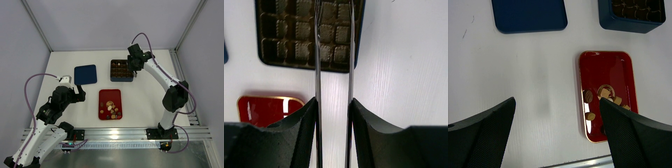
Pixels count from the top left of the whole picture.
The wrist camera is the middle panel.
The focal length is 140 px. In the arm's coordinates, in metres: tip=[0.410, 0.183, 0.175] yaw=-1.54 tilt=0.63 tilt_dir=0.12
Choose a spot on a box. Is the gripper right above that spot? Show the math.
Box: at (304, 35)
Going straight down, the gripper lands at: (340, 74)
Error right in the image ~ -0.064 m
Error up in the image ~ 0.079 m
Image right, in the arm's axes = (cos(yaw), sin(yaw)) = (cos(-1.54), sin(-1.54)) = (0.031, -1.000)
Image up, in the arm's axes = (-sin(yaw), cos(yaw)) = (1.000, 0.031)
Move = error right * image right + error up * image up = -0.064 * (0.031, -1.000) + 0.079 * (1.000, 0.031) = (0.077, 0.066) m
New position = tip + move = (0.410, 0.183) + (0.077, 0.066) = (0.487, 0.249) m
Distance to move = sqrt(0.077**2 + 0.066**2) = 0.101 m
Lined up (within 0.02 m)? 0.101 >= 0.02, so no
